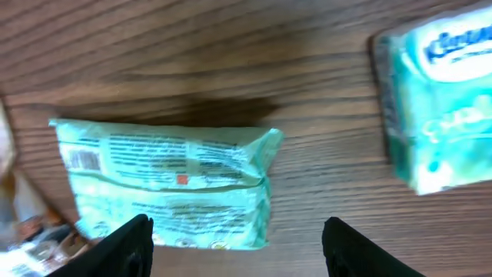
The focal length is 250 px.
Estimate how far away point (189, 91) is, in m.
0.134
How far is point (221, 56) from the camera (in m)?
0.126
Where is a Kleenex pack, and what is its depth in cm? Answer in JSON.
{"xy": [442, 101], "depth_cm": 9.9}
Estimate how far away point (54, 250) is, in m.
0.169
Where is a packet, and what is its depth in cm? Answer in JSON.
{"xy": [165, 181], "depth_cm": 12.8}
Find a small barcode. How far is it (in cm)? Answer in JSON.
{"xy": [83, 161], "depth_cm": 13.4}
